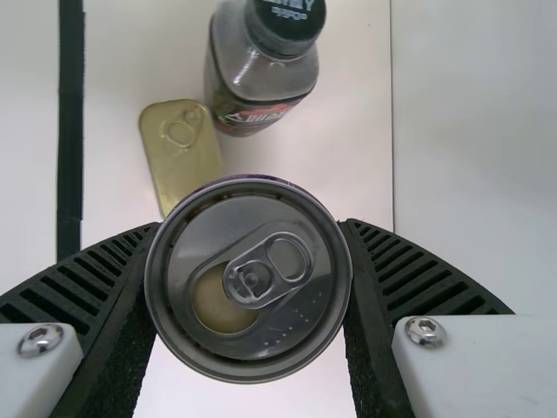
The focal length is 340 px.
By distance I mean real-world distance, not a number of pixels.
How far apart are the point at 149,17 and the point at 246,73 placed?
0.565ft

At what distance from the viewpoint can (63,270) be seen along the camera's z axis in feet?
0.283

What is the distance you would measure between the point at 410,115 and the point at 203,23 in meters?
0.223

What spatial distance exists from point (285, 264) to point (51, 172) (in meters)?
0.270

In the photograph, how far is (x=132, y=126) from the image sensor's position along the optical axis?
0.976ft

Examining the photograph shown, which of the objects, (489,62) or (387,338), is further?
(489,62)

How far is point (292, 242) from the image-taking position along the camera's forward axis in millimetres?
92

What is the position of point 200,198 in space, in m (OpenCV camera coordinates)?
(-0.021, -0.003, 0.093)

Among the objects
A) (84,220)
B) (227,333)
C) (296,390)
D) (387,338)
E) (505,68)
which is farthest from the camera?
(296,390)

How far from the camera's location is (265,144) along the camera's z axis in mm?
331

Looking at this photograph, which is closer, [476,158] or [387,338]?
[387,338]

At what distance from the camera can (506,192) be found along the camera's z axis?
0.249m

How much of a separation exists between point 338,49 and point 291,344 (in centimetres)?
33.9

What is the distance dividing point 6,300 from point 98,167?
24.1 cm

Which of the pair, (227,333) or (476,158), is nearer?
(227,333)

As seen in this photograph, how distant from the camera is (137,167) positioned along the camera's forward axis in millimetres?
297

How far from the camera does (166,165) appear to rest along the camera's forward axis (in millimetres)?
261

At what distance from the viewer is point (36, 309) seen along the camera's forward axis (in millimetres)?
73

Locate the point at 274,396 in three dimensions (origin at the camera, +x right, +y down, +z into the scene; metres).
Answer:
(-0.004, 0.180, 0.325)

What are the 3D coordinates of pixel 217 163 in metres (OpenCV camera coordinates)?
(-0.049, -0.035, 0.269)

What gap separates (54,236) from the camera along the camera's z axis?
27.8cm

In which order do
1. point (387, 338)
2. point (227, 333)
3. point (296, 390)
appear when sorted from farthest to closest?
1. point (296, 390)
2. point (227, 333)
3. point (387, 338)

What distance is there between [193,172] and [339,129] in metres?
0.166
